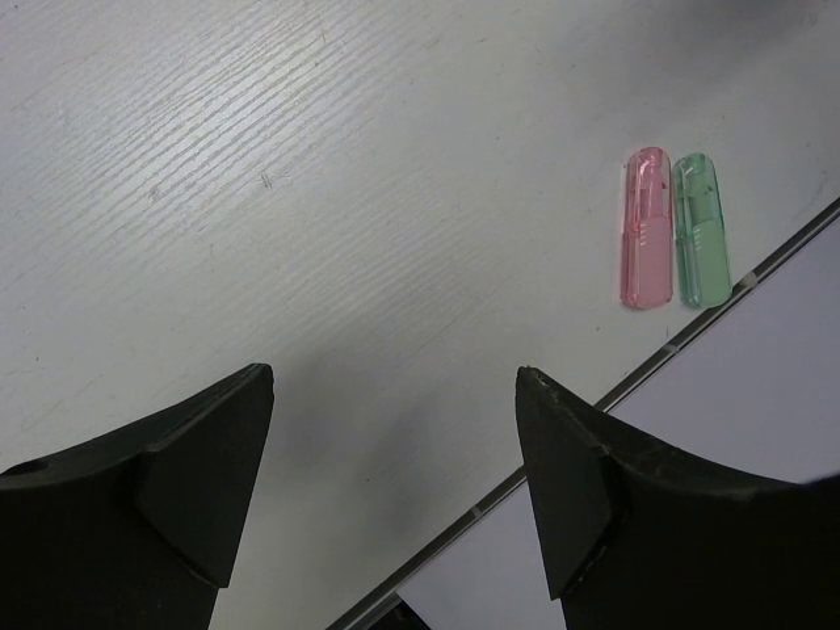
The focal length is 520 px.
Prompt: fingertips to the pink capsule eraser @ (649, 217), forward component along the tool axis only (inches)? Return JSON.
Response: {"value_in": 5}

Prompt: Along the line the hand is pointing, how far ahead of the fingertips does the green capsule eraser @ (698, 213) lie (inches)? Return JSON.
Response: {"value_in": 6}

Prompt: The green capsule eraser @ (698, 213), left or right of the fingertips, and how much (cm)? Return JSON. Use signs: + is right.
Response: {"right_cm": 16}

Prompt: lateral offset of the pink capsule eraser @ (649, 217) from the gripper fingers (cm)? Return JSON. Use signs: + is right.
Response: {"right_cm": 13}

